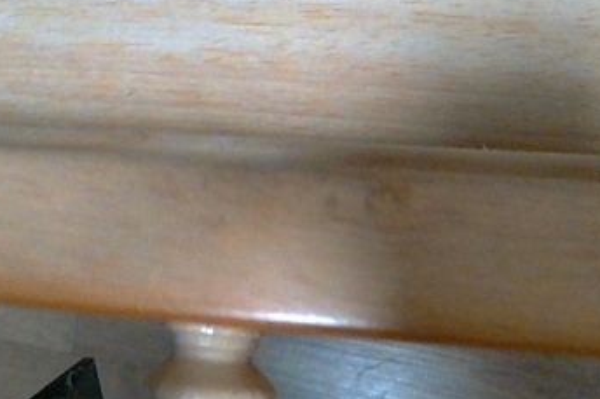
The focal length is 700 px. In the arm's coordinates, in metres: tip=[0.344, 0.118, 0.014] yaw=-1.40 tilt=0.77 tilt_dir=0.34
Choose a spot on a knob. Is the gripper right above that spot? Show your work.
Knob: at (213, 375)
Spot straight below the gripper: (371, 374)
Gap right in the image ≈ -0.026 m
Gap up in the image ≈ -0.001 m
Image right, in the arm's axes = (cos(yaw), sin(yaw)) = (cos(-1.40), sin(-1.40)) = (0.170, -0.985)
Image up, in the arm's axes = (-sin(yaw), cos(yaw)) = (0.985, 0.170)
Move = gap right * image right + gap up * image up = -0.026 * (0.170, -0.985) + (-0.001) * (0.985, 0.170) = (-0.005, 0.025) m
New position = tip + move = (0.344, 0.118) + (-0.005, 0.025) = (0.339, 0.143) m
Length of the move = sqrt((-0.005)^2 + 0.025^2) = 0.025 m
Lined up (within 0.02 m)? 0.025 >= 0.02, so no
